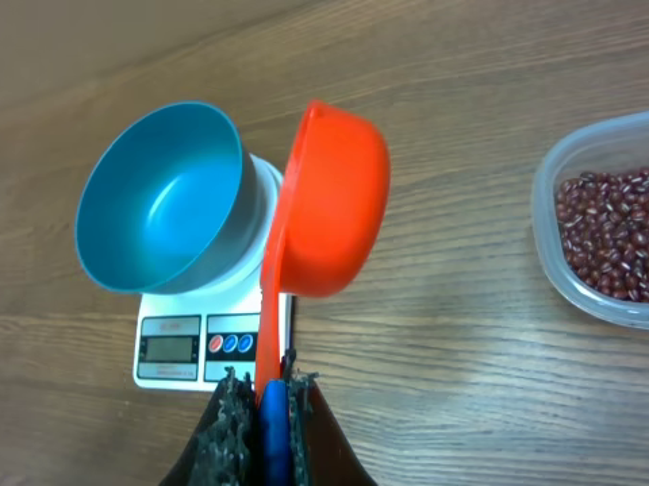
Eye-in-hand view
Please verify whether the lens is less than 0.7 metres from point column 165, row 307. Yep
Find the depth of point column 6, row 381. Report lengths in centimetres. 45.8 centimetres from the camera.
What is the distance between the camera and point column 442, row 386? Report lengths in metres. Roughly 0.309 metres from the viewpoint.
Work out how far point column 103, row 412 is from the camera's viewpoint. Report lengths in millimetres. It's about 398 millimetres away.
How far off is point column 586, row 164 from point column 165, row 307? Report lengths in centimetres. Roughly 33.7 centimetres in a straight line.
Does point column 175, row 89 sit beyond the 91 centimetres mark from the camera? Nope
